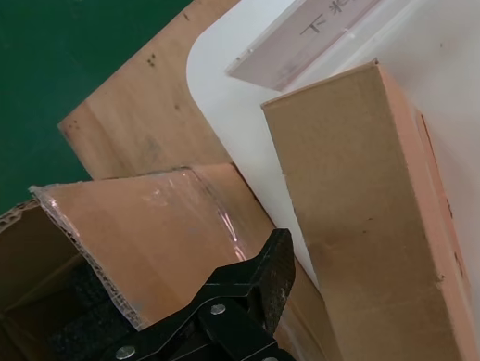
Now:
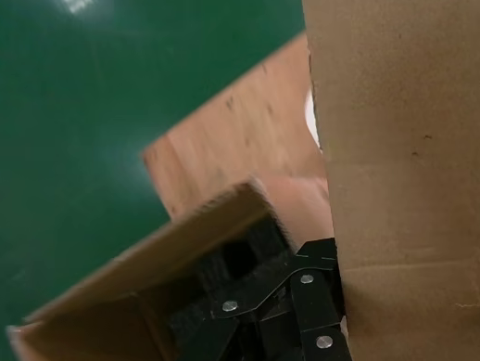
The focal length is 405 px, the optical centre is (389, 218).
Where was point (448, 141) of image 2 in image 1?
moved
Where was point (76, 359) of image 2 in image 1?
out of view
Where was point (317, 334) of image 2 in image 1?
on the gripper
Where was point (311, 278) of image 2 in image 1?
on the gripper
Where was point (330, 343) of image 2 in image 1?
on the gripper
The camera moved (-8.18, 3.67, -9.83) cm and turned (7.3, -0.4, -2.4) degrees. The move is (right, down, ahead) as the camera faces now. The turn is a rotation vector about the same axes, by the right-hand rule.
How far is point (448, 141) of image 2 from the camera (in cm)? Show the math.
Same point in image 1: it moved, so can't triangulate
Depth by eye ~ 11.7 cm
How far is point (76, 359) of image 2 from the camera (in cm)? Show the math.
Same point in image 1: out of view, so can't triangulate
Depth by eye ~ 40.8 cm
